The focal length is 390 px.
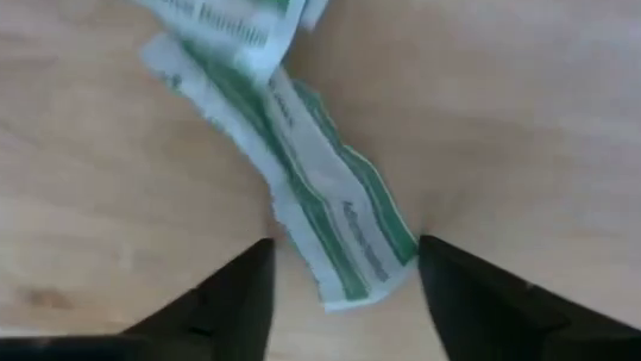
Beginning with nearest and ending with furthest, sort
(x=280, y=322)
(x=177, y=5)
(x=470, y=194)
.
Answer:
(x=177, y=5) < (x=470, y=194) < (x=280, y=322)

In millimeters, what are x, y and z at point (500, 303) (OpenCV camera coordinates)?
(31, 21, 68)

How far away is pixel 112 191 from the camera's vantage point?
0.350 feet

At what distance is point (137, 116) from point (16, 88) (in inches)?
1.20

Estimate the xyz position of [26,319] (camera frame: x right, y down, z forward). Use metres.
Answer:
(-0.107, 0.051, 0.135)

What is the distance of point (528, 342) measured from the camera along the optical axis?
0.061 metres

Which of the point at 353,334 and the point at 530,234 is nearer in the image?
the point at 530,234

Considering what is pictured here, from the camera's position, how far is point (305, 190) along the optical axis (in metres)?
0.099

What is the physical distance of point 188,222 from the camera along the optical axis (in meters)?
0.111

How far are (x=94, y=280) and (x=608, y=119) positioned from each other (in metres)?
0.154

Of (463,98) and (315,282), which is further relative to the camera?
(315,282)

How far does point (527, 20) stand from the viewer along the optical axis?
0.083 meters

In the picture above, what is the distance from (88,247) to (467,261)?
0.109 metres

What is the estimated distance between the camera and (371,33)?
0.278 feet

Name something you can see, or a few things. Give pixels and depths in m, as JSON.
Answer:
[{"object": "table", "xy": [544, 106], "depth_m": 0.092}, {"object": "strip packet", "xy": [330, 207], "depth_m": 0.102}]

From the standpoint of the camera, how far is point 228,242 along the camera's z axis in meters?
0.114

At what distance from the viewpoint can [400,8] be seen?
0.082 m
